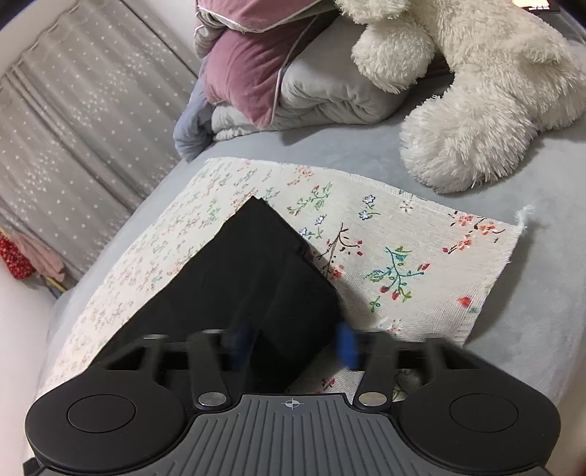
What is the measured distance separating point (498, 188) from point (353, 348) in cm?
12.8

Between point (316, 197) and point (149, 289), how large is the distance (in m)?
0.277

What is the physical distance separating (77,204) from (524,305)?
2.531 meters

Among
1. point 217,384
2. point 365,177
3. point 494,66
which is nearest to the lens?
point 217,384

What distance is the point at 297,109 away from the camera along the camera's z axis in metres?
0.328

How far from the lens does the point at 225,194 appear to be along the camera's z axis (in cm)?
39.1

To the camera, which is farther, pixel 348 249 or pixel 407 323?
pixel 348 249

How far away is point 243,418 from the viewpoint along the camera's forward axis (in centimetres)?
5.0

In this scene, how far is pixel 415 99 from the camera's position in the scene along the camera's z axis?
0.231 meters

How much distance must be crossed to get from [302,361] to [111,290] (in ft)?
1.929

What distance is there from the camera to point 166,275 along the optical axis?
340 millimetres

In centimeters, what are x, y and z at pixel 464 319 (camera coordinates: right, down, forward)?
(7.6, 3.1, 10.4)

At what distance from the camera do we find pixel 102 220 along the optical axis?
183.5cm

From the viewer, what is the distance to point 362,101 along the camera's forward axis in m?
0.229

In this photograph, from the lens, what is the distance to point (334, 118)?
0.307 m

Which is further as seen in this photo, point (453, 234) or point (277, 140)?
point (277, 140)

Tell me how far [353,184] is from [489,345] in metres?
0.158

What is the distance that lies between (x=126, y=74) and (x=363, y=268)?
96.14 inches

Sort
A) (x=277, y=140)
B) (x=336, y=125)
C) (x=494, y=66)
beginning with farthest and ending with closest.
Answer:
(x=277, y=140), (x=336, y=125), (x=494, y=66)

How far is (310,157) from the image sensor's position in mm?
296

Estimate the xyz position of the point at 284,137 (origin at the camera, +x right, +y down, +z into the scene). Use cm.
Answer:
(-2.0, -17.9, 40.2)

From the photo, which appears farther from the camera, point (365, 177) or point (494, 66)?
point (365, 177)

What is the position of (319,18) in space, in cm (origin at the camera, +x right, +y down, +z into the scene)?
(3.2, -31.9, 27.0)
